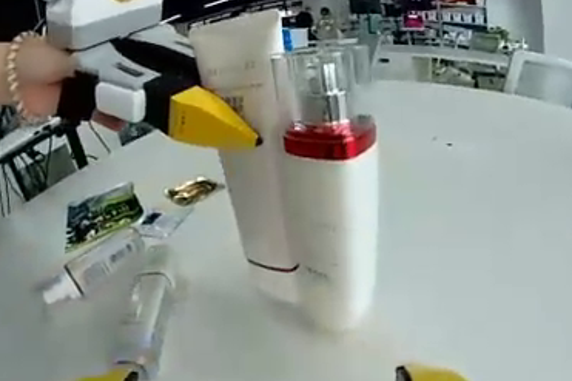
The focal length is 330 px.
To bring the white tube at (233, 48) toward the white bottle at (329, 144), should the gripper drag it leftward in the image?
no
Which one, the white tube at (233, 48) or the white bottle at (329, 144), is not the rightmost of the two?
the white tube
